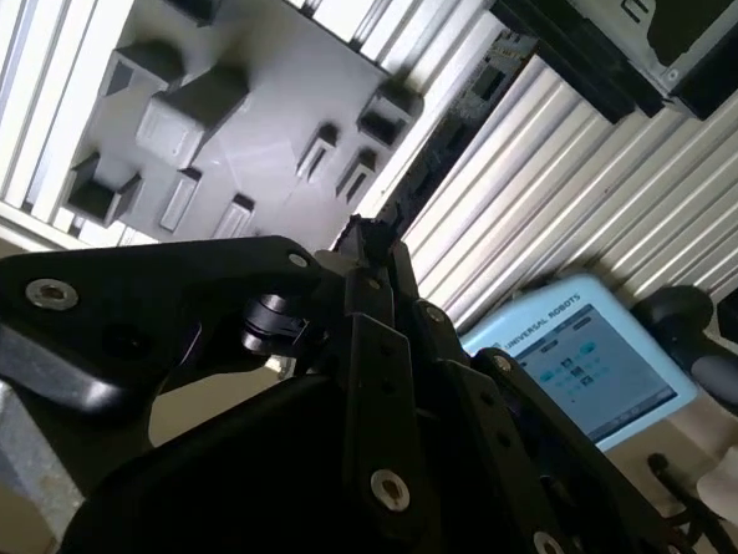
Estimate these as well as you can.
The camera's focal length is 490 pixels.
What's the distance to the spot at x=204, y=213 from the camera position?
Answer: Roughly 40.4 cm.
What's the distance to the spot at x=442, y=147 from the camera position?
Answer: Roughly 14.9 cm.
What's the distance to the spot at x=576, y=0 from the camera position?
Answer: Roughly 19.5 cm.
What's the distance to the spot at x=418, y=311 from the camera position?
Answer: Roughly 12.2 cm.
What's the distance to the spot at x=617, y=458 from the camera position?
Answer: Roughly 184.0 cm.
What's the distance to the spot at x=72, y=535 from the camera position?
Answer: Roughly 5.0 cm.
